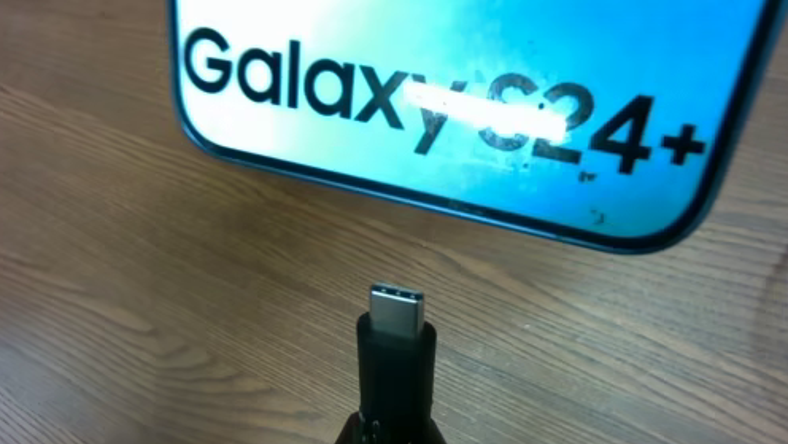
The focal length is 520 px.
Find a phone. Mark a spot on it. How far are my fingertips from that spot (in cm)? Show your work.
Where the fingertips would meet: at (404, 442), depth ≈ 9.5 cm
Phone: at (517, 97), depth ≈ 5.8 cm
Forward = object depth − fingertip depth = 5.8 − 9.5 = -3.7 cm
Right of the fingertips ≈ 1.3 cm
Down from the fingertips ≈ -5.2 cm
Distance = √(forward² + right² + down²) = √((-3.7)² + 1.3² + (-5.2)²) = 6.5 cm
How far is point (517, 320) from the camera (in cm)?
39.9
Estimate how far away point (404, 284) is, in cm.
42.8
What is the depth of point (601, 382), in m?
0.374
